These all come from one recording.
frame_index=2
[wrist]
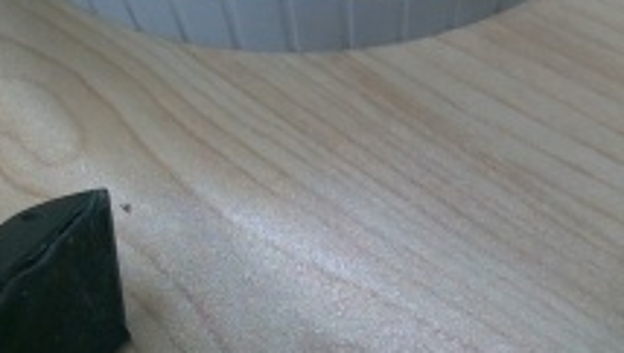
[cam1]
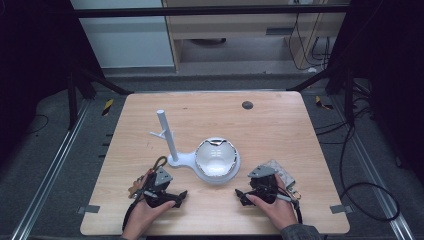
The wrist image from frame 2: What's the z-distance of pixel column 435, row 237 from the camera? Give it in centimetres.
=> 10.1
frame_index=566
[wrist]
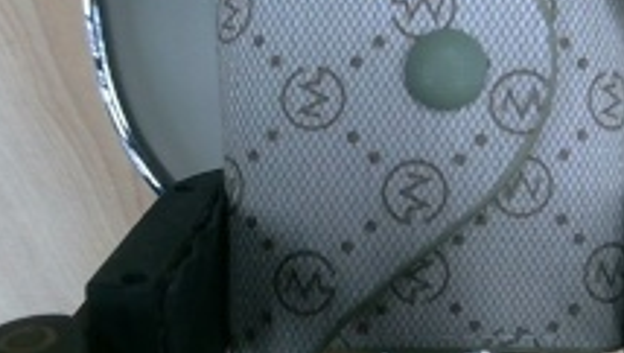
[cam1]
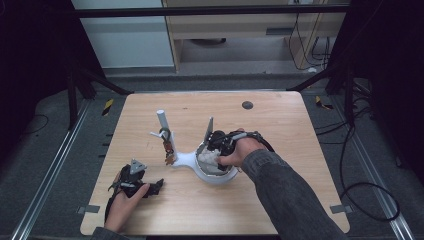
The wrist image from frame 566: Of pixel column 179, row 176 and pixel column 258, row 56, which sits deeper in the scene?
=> pixel column 179, row 176
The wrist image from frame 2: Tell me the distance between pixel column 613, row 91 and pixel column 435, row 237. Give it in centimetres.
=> 4.4
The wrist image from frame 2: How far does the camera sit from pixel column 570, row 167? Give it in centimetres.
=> 10.4
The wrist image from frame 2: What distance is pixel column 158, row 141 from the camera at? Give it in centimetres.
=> 11.3
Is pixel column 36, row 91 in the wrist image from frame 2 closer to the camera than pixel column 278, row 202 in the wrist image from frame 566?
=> no
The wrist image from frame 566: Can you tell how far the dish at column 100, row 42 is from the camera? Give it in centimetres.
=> 12.2
